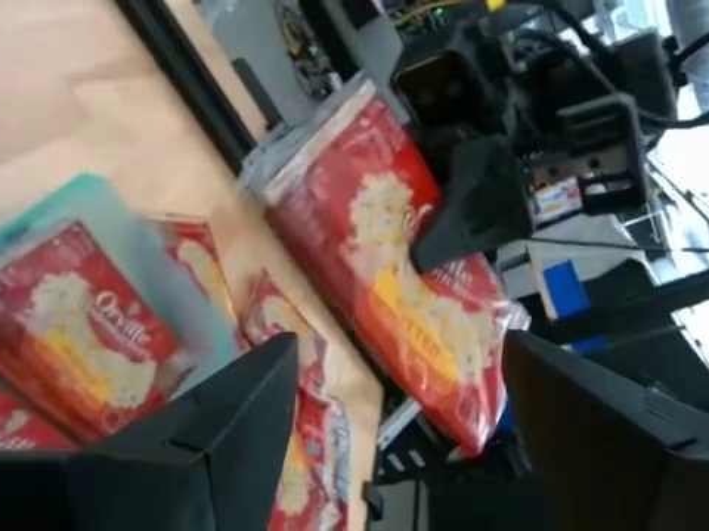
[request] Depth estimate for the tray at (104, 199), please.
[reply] 36.8 centimeters
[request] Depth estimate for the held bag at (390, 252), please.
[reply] 19.7 centimeters
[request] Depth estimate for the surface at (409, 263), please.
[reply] 21.1 centimeters
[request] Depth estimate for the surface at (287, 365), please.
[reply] 9.2 centimeters
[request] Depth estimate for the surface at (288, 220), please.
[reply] 16.3 centimeters
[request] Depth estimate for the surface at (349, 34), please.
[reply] 90.0 centimeters
